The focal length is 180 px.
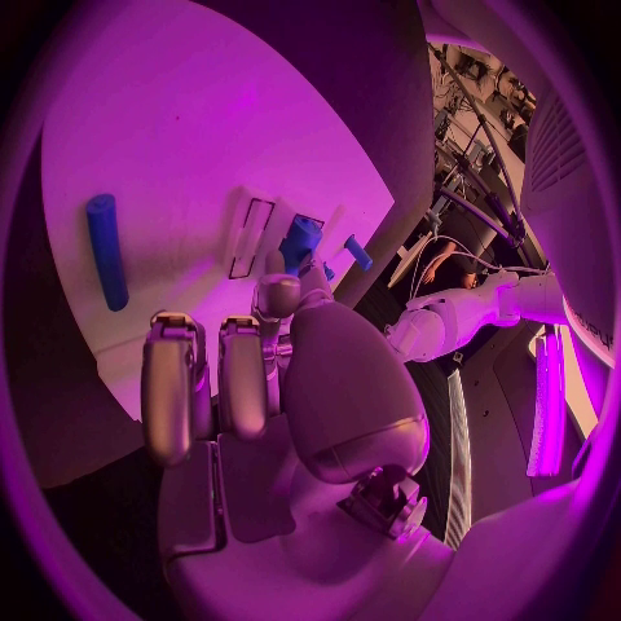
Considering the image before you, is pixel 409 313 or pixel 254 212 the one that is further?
pixel 409 313

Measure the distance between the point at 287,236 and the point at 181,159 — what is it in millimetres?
84

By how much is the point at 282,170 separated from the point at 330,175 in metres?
0.054

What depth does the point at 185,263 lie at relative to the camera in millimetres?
101

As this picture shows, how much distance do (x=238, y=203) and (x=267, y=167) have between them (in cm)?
2.7

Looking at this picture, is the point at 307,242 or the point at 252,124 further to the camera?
the point at 307,242

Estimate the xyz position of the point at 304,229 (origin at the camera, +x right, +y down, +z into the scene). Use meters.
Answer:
(-0.001, -0.047, 0.123)

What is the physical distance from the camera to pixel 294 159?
0.106 m

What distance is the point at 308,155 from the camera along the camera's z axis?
0.111 m

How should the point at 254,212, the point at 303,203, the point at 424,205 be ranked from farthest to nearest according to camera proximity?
1. the point at 424,205
2. the point at 303,203
3. the point at 254,212

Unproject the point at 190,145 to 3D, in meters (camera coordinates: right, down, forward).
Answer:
(-0.056, -0.064, 0.059)

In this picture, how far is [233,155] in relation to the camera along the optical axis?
0.079 meters

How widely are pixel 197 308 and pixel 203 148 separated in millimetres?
105

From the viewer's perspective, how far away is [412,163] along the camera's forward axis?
222 millimetres

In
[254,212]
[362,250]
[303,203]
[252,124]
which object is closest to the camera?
[252,124]

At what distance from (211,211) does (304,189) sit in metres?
0.077

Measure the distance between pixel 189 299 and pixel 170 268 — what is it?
0.109 feet

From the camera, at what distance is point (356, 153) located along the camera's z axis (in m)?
0.138

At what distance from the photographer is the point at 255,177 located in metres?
0.097

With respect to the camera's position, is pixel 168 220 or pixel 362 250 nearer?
pixel 168 220

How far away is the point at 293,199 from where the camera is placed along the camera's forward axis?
0.132 metres

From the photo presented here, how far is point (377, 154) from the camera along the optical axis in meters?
0.157

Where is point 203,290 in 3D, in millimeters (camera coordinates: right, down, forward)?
(-84, -13, 128)
